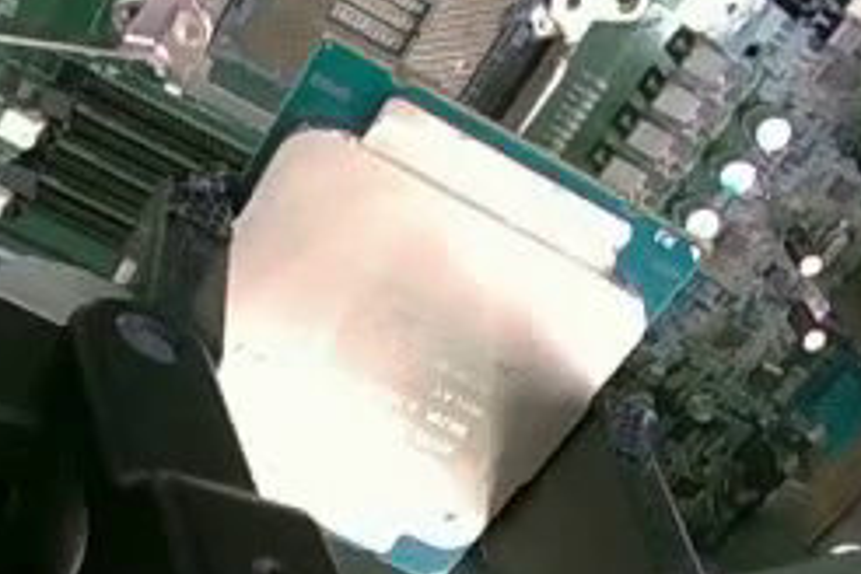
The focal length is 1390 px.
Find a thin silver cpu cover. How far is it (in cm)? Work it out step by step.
Pixel: (432, 320)
Edge pixels: (236, 241), (569, 427)
Size in pixels = √((569 − 236)² + (427 − 241)²) = 381 px
Real size ≈ 4.2 cm
Depth = focal length × real size ÷ size in pixels = 1390 × 4.2 ÷ 381 = 15.3 cm
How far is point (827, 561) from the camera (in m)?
0.33
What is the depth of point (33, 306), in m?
0.12
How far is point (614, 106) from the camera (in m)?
0.32
